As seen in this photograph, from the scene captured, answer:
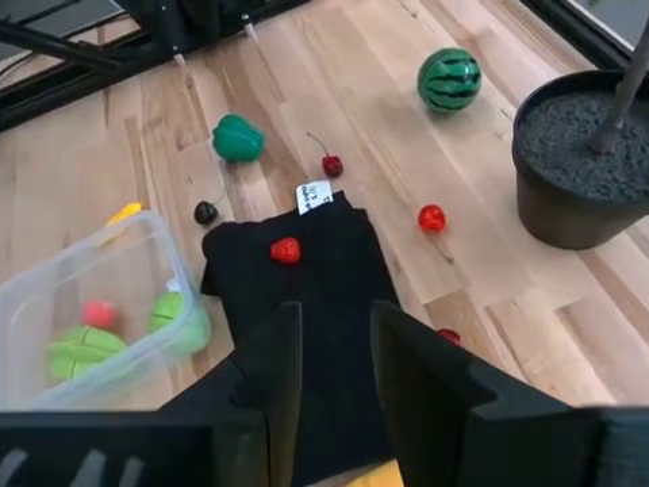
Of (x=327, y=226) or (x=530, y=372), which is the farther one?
(x=327, y=226)

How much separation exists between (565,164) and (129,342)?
1.301ft

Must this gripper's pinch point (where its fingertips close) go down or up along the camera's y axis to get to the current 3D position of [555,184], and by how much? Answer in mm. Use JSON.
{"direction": "up", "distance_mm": 58}

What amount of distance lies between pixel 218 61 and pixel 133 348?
17.07 inches

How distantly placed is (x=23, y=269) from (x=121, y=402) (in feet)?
0.703

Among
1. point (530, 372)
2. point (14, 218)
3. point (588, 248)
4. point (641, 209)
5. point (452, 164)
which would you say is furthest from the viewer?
point (14, 218)

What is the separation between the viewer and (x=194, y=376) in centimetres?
37.9

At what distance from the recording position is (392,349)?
0.283ft

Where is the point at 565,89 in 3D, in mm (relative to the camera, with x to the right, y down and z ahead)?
(188, -120, 349)

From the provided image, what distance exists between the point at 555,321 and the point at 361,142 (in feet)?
0.830

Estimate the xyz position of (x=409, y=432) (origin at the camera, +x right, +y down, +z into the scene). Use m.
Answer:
(0.015, 0.034, 0.079)

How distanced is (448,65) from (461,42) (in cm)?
12.3

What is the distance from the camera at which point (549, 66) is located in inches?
18.92

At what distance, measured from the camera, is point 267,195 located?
1.517 ft

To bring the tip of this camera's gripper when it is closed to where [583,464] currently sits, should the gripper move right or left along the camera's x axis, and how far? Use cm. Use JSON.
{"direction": "right", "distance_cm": 1.7}

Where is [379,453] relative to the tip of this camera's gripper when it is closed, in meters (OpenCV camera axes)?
(0.034, 0.130, 0.201)

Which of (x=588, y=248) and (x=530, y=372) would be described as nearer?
(x=530, y=372)

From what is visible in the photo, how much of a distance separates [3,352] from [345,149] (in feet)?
1.208

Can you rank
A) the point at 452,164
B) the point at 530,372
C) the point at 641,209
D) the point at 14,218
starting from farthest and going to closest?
the point at 14,218, the point at 452,164, the point at 530,372, the point at 641,209

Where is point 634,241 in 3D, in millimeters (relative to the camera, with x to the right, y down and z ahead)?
(254, -2, 371)

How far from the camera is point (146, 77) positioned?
606 millimetres

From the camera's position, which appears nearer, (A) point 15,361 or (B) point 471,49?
(A) point 15,361

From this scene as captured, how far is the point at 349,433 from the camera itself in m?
0.321

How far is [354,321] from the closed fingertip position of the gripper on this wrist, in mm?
261

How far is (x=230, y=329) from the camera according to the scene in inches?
14.90

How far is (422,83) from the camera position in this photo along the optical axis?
0.449 m

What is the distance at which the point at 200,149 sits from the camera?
51.5cm
